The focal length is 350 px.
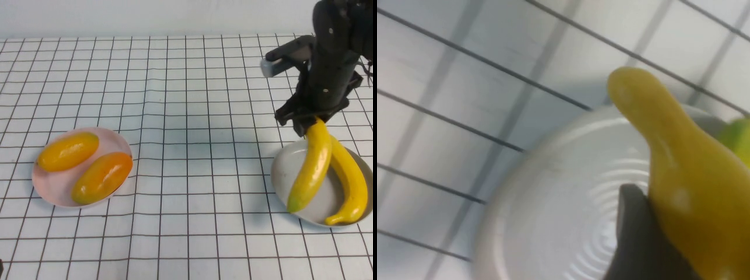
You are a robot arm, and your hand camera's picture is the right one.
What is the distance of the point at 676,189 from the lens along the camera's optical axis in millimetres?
90

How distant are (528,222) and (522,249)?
2.0cm

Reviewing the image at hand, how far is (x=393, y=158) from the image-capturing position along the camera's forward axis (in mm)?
213

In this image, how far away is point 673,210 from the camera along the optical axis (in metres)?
0.09

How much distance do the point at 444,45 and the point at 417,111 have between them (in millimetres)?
42

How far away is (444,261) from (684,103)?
0.18 meters

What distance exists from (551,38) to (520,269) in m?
0.15

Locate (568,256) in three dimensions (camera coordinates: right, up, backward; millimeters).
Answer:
(4, -74, -241)

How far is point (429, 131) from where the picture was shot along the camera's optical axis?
0.21 meters

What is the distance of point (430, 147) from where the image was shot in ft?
0.70

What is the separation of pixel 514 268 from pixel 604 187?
8.0 centimetres

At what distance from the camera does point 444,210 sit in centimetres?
22.4

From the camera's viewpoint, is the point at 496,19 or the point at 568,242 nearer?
the point at 496,19

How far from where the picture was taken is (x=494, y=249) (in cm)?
22.9

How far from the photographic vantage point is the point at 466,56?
0.21m

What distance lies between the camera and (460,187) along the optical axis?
22.2cm

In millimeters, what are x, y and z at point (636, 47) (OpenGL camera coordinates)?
(45, 61, -217)

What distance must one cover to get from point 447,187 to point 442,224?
2.5 cm

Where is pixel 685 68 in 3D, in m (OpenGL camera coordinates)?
(0.076, 0.049, -0.221)

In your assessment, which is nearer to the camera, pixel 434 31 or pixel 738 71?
pixel 434 31
